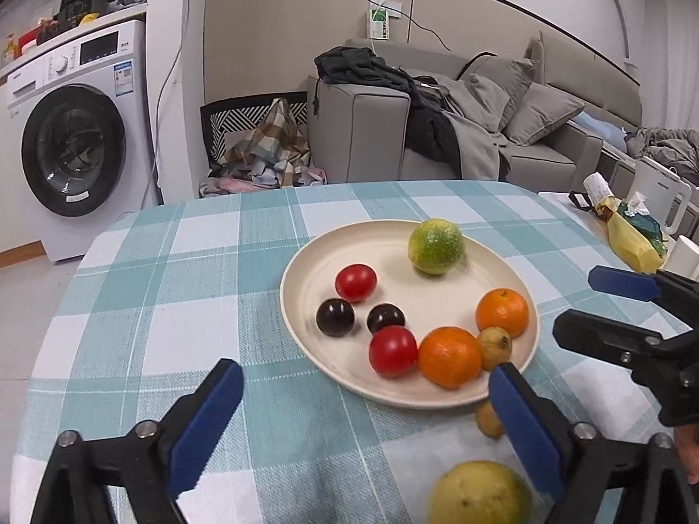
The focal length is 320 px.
[request] What's the camera's distance to the red tomato at (393, 349)? In inches, please.
[reply] around 7.1in
[request] What's the camera's distance to the big yellow-green fruit at (436, 244)? In inches, please.
[reply] around 9.9in
[request] What's the camera's distance to the plate? In inches, please.
[reply] around 9.9in
[request] To pick up the big yellow-green fruit at (436, 244), how wide is it across? In inches, please.
[reply] around 1.9in
